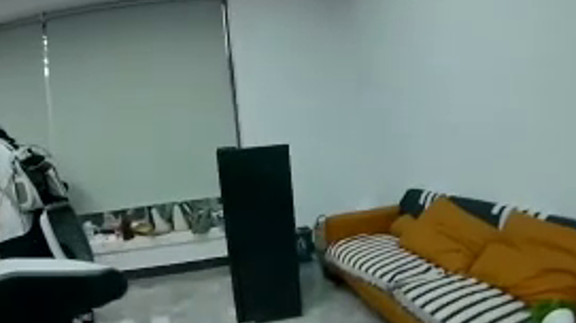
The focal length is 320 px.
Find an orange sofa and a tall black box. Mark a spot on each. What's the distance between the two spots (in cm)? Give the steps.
Orange sofa: at (523, 264), depth ~ 107.2 cm
Tall black box: at (260, 202), depth ~ 180.5 cm
Offset across the image ~ 109.2 cm
Depth offset = 180.5 - 107.2 = 73.3 cm
Total distance = sqrt(offset across the image**2 + depth offset**2) = sqrt(109.2**2 + 73.3**2) = 131.5 cm
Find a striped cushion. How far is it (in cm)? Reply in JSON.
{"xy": [421, 292], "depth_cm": 128.3}
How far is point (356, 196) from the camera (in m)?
3.032
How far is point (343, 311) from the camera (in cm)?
191.9
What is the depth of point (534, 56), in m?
1.138
